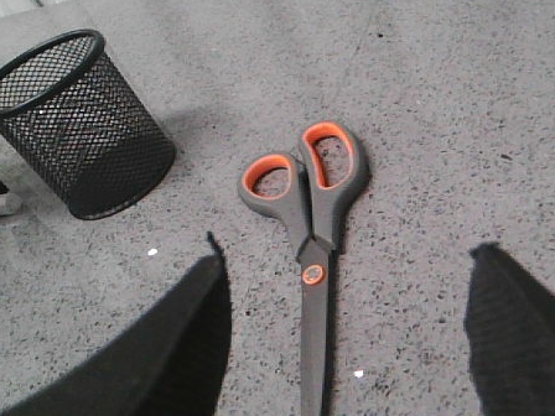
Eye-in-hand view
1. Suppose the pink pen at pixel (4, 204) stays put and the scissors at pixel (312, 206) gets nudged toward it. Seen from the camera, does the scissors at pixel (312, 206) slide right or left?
Left.
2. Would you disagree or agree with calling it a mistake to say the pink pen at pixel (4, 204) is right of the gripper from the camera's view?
Agree.
